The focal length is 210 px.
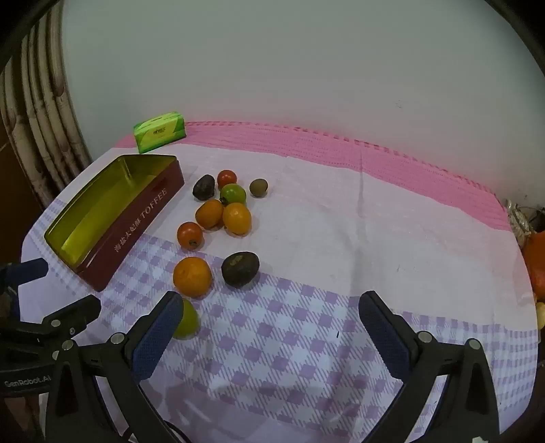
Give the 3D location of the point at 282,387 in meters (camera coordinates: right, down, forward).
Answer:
(0.010, 0.131, 0.140)

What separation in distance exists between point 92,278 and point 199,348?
15.2 centimetres

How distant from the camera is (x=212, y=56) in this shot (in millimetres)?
382

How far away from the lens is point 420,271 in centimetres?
21.1

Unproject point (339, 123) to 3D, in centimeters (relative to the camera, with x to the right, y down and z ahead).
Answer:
(16.3, -25.5, 43.0)

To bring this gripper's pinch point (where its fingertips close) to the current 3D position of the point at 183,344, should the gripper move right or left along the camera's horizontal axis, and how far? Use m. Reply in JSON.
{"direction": "left", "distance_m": 0.081}

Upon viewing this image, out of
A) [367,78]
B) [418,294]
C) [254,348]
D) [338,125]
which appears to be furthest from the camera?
[338,125]

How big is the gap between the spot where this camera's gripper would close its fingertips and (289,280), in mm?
84

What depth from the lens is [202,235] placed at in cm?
23.3

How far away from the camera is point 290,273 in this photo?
0.216 m

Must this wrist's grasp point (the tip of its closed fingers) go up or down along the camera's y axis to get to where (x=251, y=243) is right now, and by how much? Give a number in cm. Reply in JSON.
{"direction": "up", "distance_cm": 2.2}

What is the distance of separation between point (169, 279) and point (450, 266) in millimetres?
361

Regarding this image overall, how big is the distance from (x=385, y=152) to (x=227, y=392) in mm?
516

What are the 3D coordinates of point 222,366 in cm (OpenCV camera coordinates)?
(-4.1, 11.7, 15.0)

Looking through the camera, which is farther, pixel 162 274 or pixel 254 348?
pixel 162 274

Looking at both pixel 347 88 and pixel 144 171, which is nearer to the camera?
pixel 144 171

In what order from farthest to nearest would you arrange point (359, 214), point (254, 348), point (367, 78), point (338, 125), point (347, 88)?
1. point (338, 125)
2. point (347, 88)
3. point (367, 78)
4. point (359, 214)
5. point (254, 348)

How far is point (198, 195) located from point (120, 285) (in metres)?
0.163

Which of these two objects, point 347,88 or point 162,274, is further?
point 347,88

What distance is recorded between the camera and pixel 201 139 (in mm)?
445

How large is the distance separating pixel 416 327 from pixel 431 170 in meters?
0.394

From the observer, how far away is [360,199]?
29.6 cm

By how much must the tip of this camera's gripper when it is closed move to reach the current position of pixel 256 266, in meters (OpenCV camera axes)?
(-0.014, -0.003, 0.067)

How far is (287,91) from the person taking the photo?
1.358 feet

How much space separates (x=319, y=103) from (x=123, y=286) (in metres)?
0.508

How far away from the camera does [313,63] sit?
1.132 ft

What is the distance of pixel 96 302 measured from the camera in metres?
0.102
